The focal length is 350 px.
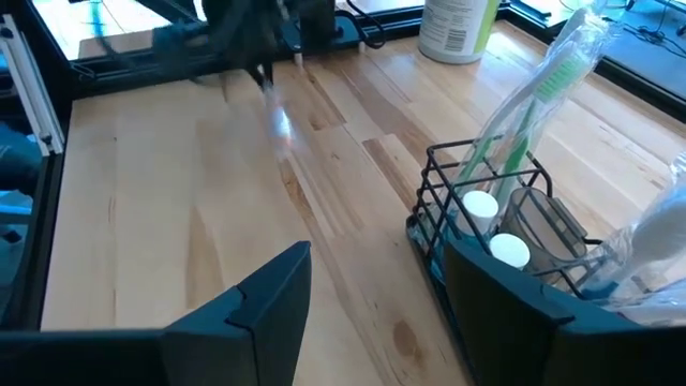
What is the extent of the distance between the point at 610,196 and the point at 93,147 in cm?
56.9

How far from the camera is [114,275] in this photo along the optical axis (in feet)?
0.944

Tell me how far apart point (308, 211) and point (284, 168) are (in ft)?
0.213

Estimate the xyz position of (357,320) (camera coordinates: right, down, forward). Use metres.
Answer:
(0.006, 0.099, 0.269)

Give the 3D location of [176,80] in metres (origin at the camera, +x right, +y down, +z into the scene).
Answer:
(-0.244, -0.156, 0.483)

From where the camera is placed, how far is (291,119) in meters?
0.432

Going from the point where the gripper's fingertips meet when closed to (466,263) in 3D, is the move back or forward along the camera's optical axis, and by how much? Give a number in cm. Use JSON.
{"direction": "back", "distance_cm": 2.2}

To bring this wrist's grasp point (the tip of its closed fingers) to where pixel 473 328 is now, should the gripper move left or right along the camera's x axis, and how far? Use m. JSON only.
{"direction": "right", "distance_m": 0.020}

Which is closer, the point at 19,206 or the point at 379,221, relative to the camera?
the point at 379,221

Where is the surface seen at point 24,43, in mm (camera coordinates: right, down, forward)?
(-359, -164, 378)

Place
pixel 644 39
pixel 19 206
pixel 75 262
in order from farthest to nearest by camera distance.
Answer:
pixel 644 39, pixel 19 206, pixel 75 262

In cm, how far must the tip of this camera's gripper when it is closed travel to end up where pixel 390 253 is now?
20.5

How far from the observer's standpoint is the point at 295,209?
0.340 metres

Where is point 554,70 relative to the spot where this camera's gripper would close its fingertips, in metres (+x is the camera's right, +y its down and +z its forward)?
(0.093, -0.080, 0.064)

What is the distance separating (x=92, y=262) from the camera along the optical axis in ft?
0.966

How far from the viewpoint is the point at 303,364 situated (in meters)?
0.247

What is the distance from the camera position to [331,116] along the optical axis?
0.440 meters

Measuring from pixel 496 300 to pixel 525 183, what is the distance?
8.00 inches

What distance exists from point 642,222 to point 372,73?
1.430 ft

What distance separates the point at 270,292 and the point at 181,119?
1.379ft

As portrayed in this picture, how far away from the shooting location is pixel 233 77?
19.44 inches

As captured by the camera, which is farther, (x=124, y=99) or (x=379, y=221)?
(x=124, y=99)

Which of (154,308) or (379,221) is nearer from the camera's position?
(154,308)

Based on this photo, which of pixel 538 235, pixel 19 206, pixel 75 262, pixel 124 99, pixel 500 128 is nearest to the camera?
pixel 500 128

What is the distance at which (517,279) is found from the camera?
0.252ft

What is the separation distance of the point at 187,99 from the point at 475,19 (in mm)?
413

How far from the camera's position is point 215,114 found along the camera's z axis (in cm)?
43.6
